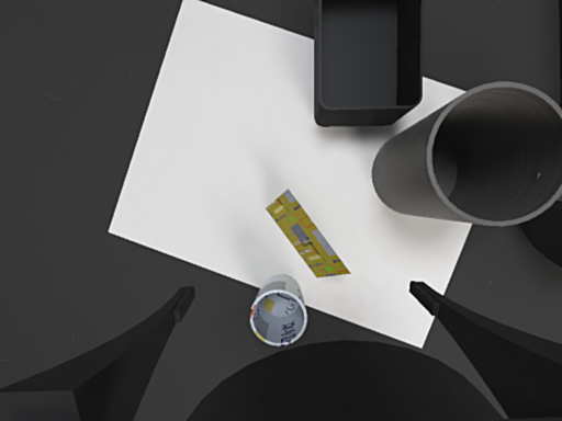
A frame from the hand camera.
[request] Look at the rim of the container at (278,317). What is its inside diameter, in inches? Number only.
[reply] 1.8
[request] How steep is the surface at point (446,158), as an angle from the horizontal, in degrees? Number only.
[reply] 0
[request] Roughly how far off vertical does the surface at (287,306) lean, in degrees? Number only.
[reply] 90
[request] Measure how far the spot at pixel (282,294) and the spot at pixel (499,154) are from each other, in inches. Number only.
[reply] 9.0
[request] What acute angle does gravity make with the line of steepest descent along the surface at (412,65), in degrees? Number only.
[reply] 0
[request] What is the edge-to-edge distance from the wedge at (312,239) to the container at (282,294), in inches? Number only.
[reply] 0.8
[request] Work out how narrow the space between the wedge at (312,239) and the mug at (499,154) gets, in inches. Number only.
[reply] 2.8
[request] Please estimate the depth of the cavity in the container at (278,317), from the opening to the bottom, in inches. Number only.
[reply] 1.8
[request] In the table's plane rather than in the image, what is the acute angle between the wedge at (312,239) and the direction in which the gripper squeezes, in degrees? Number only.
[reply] 55
